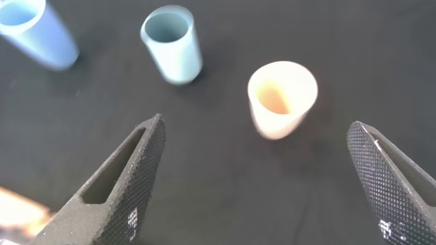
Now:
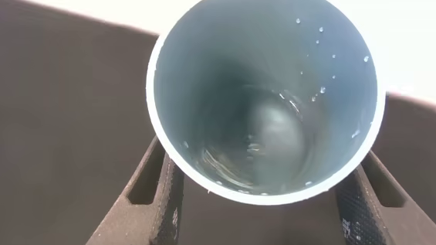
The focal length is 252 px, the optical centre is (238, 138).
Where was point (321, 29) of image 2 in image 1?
out of view
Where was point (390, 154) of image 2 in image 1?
[419, 31]
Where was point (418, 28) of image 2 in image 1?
out of view
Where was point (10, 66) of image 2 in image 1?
out of view
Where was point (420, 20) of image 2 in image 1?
out of view
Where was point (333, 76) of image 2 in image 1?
out of view
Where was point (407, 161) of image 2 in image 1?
[435, 37]
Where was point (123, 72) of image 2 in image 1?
out of view
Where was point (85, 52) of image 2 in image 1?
out of view
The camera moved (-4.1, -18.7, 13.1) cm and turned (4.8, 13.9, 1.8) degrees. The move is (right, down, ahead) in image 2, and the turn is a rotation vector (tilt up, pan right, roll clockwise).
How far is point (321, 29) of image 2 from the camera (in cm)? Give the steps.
Same point in image 1: out of view, so can't triangulate
Depth by eye ≈ 9.9 cm
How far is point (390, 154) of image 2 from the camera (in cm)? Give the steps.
Same point in image 1: (419, 31)
Lens distortion: small
Corrected for the turn = (419, 31) rotated by (-4.8, -13.9, -1.8) degrees = (333, 63)
Disparity in y = 63 - 154 = -91 px
Pixels from centre = 63 - 138 = -75 px
Depth = (focal length * move down - pixels from centre * move ahead) / disparity = (252 * (-18.7) - (-75) * 13.1) / (-91) = (-4712.4 - (-982.5)) / (-91) = -3729.9 / (-91) = 41.0 cm
